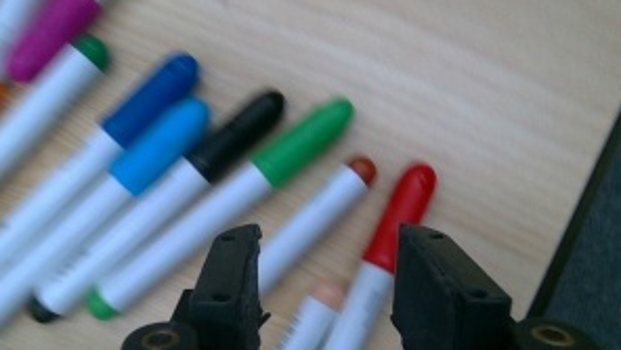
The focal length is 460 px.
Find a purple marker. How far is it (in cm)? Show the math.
Position in the image: (74, 5)
Edges: (46, 5), (75, 34)
Size in pixels = √((75 - 46)² + (34 - 5)²) = 41 px
Physical size ≈ 1.7 cm
Distance = focal length · physical size / size in pixels = 460 · 1.7 / 41 = 19.1 cm
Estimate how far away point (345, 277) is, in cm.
19.8
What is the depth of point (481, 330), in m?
0.071
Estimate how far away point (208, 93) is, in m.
0.201
